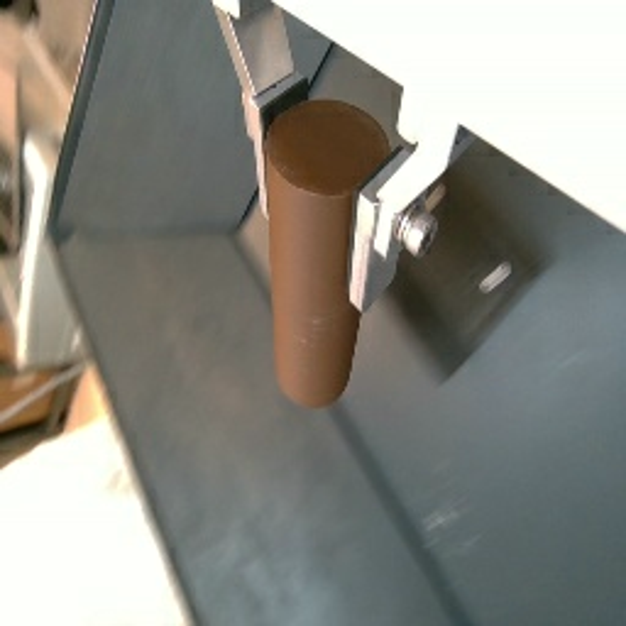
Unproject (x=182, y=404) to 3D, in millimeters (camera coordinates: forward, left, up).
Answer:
(424, 138, -77)

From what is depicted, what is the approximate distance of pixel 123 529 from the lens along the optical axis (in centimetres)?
39.3

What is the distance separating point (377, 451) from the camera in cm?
40.8

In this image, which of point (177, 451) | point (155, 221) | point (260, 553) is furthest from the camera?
point (155, 221)

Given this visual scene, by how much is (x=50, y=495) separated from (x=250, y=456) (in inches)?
7.64

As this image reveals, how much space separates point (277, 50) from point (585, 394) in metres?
0.31

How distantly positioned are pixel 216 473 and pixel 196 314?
0.471 ft

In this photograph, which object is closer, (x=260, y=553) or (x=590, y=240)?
(x=590, y=240)

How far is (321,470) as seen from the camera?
399mm

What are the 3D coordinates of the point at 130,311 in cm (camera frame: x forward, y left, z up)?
(46.3, 21.3, 0.1)

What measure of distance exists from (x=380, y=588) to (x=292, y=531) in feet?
0.31

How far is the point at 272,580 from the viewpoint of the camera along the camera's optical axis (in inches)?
14.50

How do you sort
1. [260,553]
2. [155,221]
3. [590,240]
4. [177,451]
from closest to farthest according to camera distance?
[590,240]
[260,553]
[177,451]
[155,221]

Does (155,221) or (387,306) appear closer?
(387,306)

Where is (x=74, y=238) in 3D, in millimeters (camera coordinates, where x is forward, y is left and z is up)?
(501, 306, 74)

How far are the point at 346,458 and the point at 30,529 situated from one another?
12.03 inches

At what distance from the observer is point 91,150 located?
1.504ft

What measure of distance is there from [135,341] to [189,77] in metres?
0.23

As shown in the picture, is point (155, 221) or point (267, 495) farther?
point (155, 221)

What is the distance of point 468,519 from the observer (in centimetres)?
36.2

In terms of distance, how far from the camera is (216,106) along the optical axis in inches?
17.12

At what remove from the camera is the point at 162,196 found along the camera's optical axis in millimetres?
487

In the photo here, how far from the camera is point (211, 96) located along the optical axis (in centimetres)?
43.0
